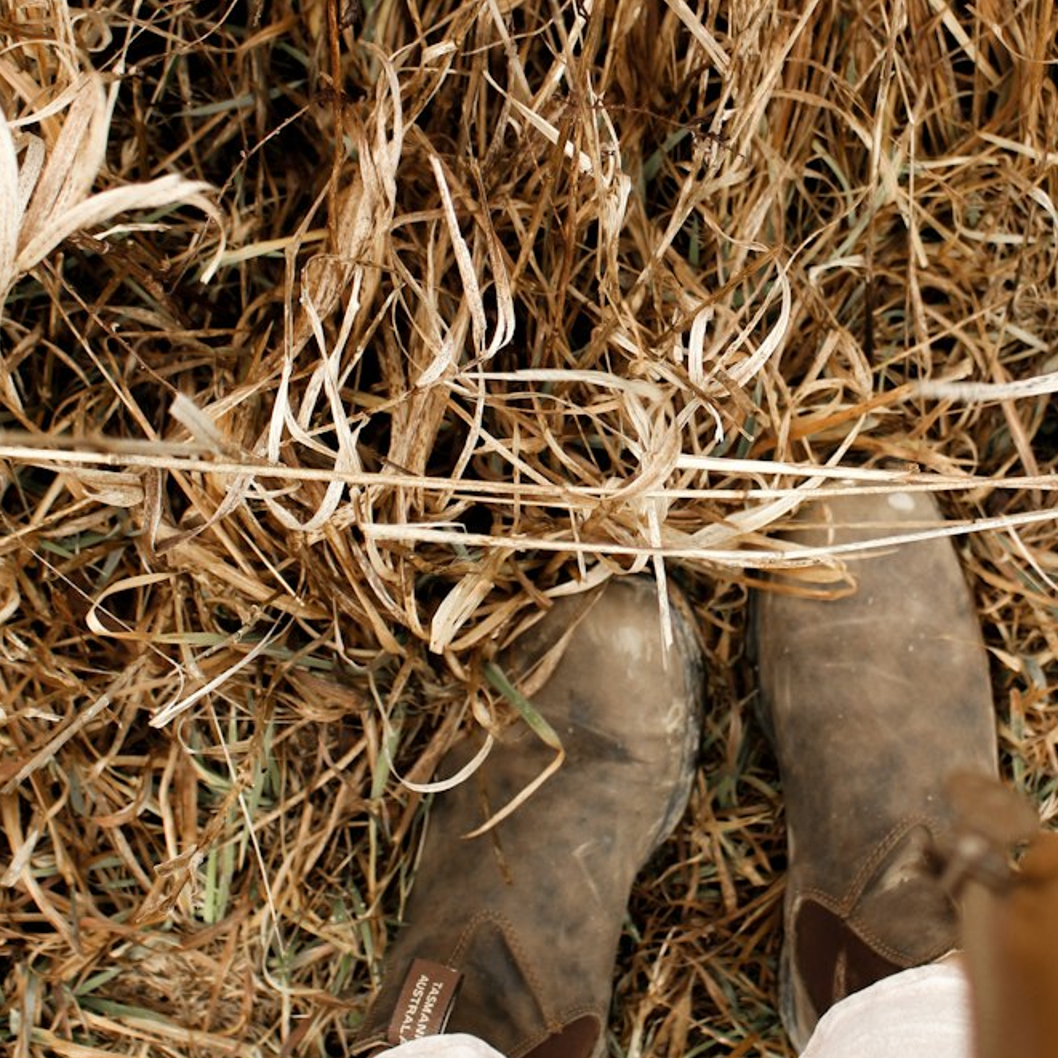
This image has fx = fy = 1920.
the gray suede boot at (x=873, y=745) camera range (millimetres):
779
gripper opening for the gray suede boot at (x=873, y=745) (millimetres):
90
